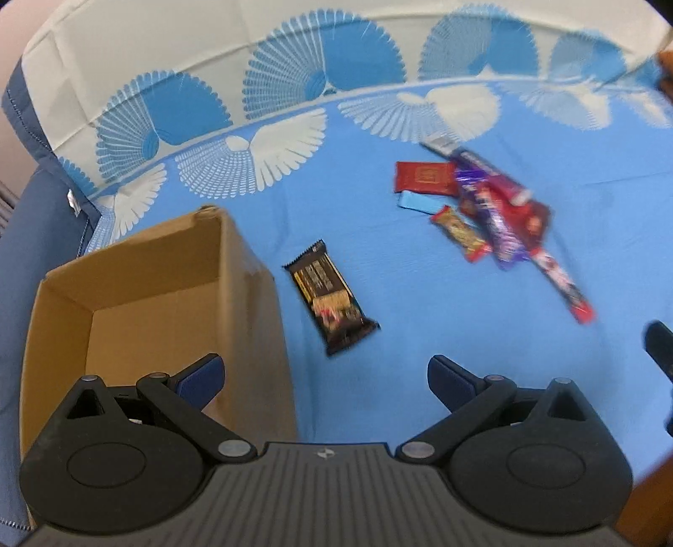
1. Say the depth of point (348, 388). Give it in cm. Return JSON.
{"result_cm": 27.3}
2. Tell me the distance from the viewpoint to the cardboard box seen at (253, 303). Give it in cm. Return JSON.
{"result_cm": 24.2}
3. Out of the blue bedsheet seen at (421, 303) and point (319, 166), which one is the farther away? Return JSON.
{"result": "point (319, 166)"}
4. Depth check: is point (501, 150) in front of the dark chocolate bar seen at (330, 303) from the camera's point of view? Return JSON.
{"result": false}
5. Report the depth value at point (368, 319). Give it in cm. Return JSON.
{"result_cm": 28.8}
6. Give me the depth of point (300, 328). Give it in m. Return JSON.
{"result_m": 0.310}
